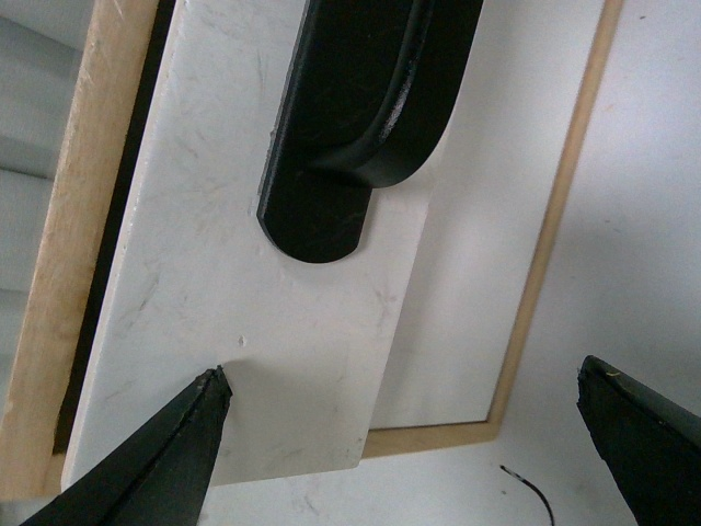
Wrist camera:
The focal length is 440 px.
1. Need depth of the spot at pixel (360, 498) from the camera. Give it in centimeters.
About 29.7cm from the camera.
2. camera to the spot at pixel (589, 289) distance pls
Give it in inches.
Depth: 8.0in.
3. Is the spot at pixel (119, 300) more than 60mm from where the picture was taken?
Yes.
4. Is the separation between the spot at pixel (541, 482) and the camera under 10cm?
No.
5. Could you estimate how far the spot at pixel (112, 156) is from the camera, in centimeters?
9.9cm or so.
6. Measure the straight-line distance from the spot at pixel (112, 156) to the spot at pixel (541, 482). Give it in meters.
They're about 0.220m apart.
